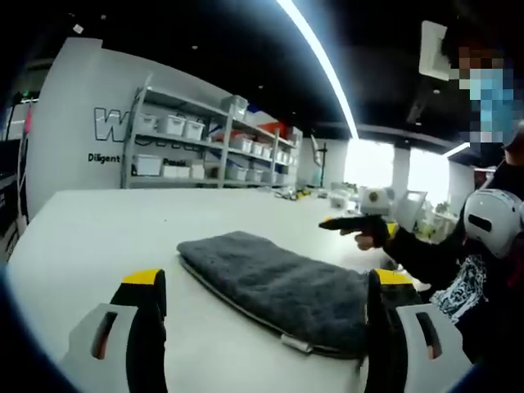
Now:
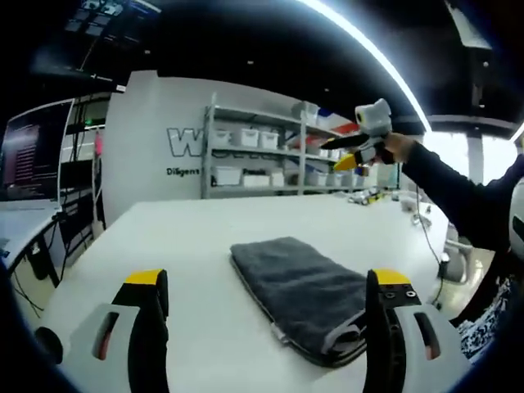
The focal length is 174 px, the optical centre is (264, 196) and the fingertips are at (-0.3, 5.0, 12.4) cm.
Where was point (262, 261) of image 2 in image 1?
[226, 260]
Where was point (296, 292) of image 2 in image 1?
[290, 293]
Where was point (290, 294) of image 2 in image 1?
[285, 296]
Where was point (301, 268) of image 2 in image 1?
[275, 264]
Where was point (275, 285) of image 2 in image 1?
[262, 287]
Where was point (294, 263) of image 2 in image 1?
[262, 260]
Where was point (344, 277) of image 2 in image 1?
[323, 270]
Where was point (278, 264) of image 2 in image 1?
[246, 262]
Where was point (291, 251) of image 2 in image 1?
[249, 247]
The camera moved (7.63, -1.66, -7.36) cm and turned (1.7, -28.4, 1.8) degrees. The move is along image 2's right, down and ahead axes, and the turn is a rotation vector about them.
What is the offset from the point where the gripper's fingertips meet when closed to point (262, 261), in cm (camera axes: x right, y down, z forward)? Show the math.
In image 1: (226, 260)
Lens distortion: small
Without the rotation = (226, 260) rotated by (-1.7, 28.4, -1.8) degrees = (316, 267)
Disparity in x = 316 - 262 = 54 px
Pixels from centre = 316 - 264 = 52 px
Depth = (focal length · move right - pixels from centre · move ahead) / disparity = (174 · 7.63 - 52 · (-7.36)) / 54 = (1327.62 - (-382.72)) / 54 = 1710.34 / 54 = 31.7 cm
Right of the camera ≈ -0.5 cm
Down from the camera ≈ 12.6 cm
From the fingertips = (right, down, depth) - fingertips = (-0.5, 12.6, 31.7) - (-0.3, 5.0, 12.4) = (-0.2, 7.6, 19.3) cm
If I closed now, would that point be between the fingertips? no
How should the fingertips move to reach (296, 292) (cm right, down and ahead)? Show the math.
In image 1: (290, 293)
Lens distortion: large, but it mostly cancels out here
Without the rotation = (290, 293) rotated by (-1.7, 28.4, -1.8) degrees = (401, 322)
Disparity in x = 401 - 296 = 105 px
Pixels from centre = 401 - 264 = 137 px
Depth = (focal length · move right - pixels from centre · move ahead) / disparity = (174 · 7.63 - 137 · (-7.36)) / 105 = (1327.62 - (-1008.32)) / 105 = 2335.94 / 105 = 22.2 cm
Right of the camera ≈ 4.7 cm
Down from the camera ≈ 14.0 cm
From the fingertips = (right, down, depth) - fingertips = (4.7, 14.0, 22.2) - (-0.3, 5.0, 12.4) = (5.0, 9.0, 9.8) cm
If I closed now, would that point be between the fingertips? no
